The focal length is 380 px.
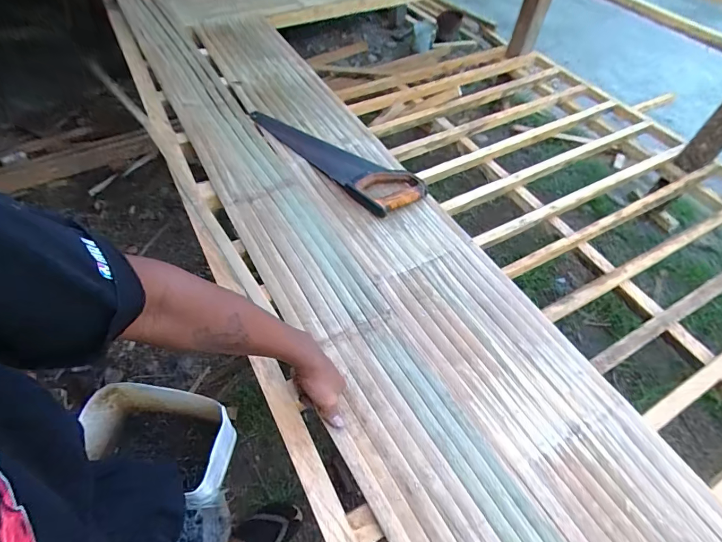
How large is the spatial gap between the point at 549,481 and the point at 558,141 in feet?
7.182

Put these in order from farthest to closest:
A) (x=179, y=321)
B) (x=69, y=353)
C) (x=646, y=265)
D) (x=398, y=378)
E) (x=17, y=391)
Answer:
(x=646, y=265) → (x=398, y=378) → (x=179, y=321) → (x=69, y=353) → (x=17, y=391)

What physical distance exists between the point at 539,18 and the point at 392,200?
2050 mm

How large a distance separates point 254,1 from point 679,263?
2.096 m

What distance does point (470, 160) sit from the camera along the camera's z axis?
164.7cm

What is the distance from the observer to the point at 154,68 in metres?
1.112

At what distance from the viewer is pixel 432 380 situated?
23.73 inches

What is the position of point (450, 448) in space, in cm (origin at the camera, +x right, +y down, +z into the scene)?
(12.8, 25.5, 54.1)

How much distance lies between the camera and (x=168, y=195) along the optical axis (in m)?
1.932

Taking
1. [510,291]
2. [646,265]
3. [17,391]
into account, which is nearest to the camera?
[17,391]

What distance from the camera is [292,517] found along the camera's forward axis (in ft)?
3.745

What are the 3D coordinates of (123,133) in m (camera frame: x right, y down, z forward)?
(-1.281, -0.743, 2.032)

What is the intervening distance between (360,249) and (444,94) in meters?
1.368

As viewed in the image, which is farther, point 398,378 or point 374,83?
point 374,83

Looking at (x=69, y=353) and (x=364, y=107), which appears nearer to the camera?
(x=69, y=353)

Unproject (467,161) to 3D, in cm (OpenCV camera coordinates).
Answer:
(46.3, -47.5, 164.0)

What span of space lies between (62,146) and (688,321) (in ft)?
10.764

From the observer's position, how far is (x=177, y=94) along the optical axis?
1040mm

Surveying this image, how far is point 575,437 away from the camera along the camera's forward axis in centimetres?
55.7

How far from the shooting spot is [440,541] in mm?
474

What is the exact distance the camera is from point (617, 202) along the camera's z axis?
200.5 centimetres

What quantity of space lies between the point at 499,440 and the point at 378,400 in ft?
0.607

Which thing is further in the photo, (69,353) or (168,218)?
(168,218)
